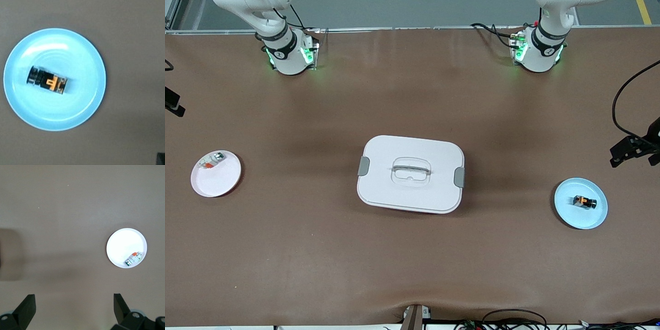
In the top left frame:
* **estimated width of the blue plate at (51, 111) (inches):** 7
